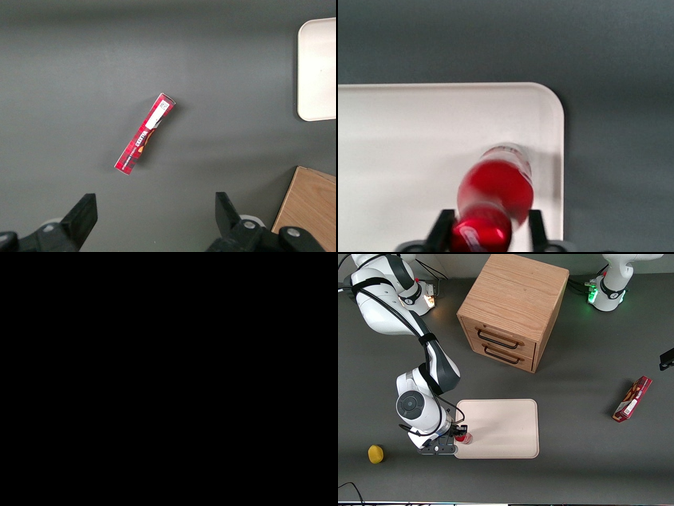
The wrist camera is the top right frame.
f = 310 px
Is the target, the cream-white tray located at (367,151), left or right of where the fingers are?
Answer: left
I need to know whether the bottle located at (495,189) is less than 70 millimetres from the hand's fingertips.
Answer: Yep.
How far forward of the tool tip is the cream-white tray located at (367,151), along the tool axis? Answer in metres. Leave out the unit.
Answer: 0.17
